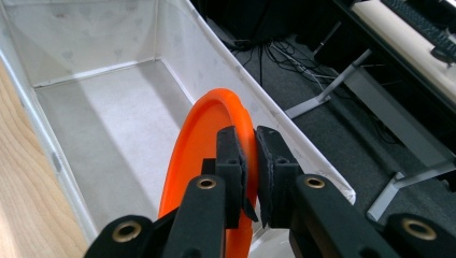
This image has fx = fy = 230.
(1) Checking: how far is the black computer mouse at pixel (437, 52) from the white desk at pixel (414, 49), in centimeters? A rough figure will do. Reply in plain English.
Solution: Roughly 13 centimetres.
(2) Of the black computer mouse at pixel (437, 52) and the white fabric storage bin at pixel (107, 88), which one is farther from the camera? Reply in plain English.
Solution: the black computer mouse
